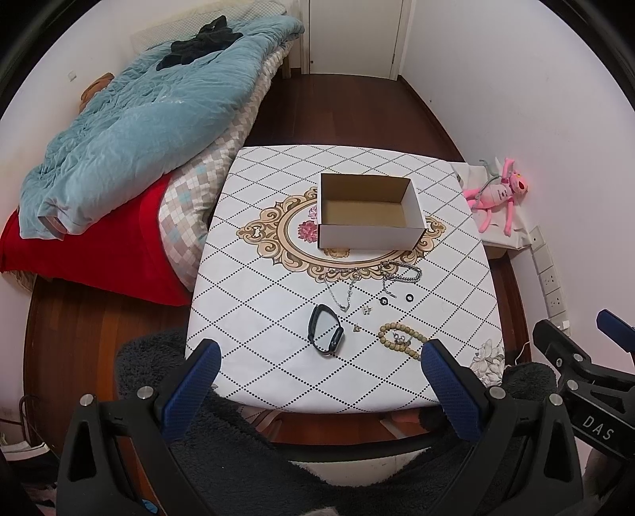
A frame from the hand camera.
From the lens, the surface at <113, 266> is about 487 millimetres away.
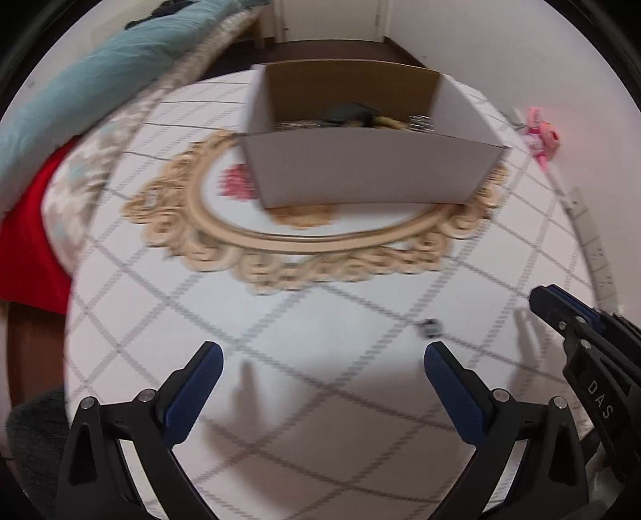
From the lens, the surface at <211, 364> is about 94 millimetres away.
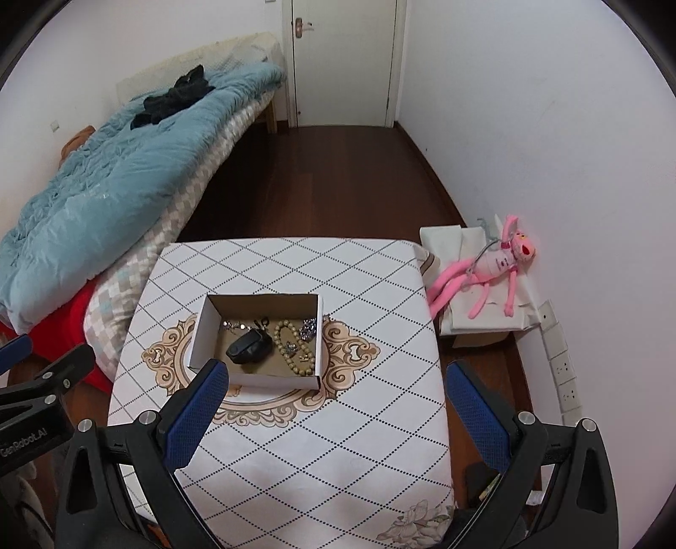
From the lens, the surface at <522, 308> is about 696 millimetres away.
